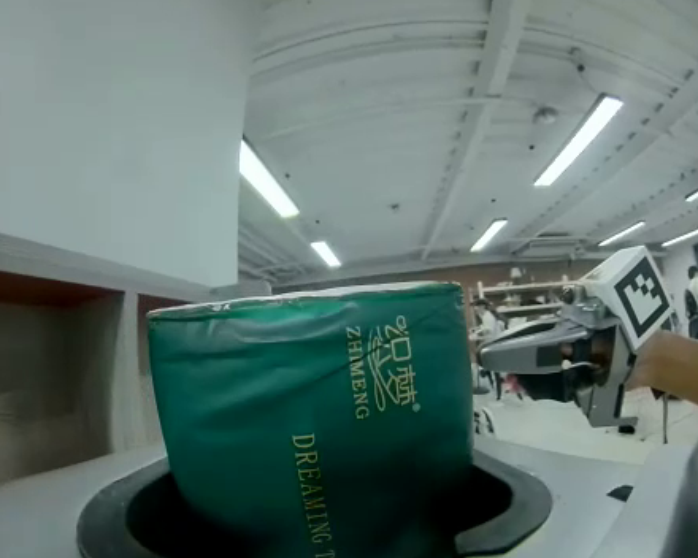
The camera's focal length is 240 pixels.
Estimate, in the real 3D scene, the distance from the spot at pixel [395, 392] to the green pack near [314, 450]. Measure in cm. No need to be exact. 3 centimeters
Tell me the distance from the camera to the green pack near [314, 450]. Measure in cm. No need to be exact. 6 centimeters
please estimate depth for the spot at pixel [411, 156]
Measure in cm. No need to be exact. 244 centimeters
